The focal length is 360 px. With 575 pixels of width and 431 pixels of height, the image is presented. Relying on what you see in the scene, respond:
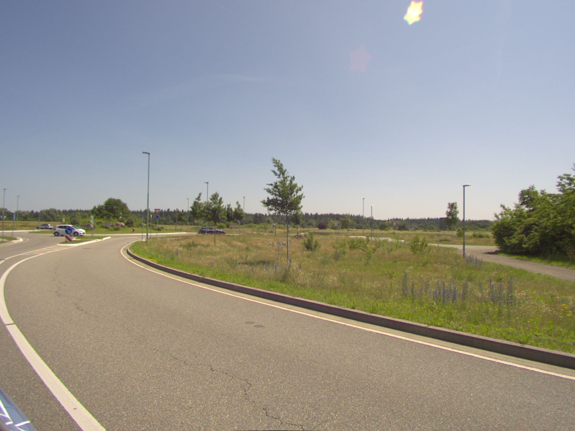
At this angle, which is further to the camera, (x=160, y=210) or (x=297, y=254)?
(x=160, y=210)

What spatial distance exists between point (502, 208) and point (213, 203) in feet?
94.5

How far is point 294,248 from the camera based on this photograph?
30535 millimetres

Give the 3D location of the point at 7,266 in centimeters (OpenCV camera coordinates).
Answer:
(-1111, 197, 1388)

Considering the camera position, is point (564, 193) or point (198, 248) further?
point (564, 193)

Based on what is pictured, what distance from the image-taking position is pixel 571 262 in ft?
78.2

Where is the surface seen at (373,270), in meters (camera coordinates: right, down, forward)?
(4.08, 2.55, 17.15)

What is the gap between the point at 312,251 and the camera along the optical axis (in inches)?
1055

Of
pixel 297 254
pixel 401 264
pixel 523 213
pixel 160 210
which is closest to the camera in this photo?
pixel 401 264

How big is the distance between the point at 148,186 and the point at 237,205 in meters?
22.6

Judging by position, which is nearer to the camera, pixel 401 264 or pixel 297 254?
pixel 401 264

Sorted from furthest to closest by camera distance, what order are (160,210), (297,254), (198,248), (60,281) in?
(160,210), (198,248), (297,254), (60,281)

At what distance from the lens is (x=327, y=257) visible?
22.7 m

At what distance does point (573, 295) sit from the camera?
10038mm

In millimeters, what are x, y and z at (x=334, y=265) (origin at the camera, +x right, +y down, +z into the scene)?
(2354, 2476, 18153)

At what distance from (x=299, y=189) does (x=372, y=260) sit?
5320 millimetres

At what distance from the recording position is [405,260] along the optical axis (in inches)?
785

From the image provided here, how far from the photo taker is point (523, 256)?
2946cm

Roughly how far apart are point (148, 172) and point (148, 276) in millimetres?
21719

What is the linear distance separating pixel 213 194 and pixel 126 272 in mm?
17044

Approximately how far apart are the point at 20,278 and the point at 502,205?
39.9 m

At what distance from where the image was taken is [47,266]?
14.4m

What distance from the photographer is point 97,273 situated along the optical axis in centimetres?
1258
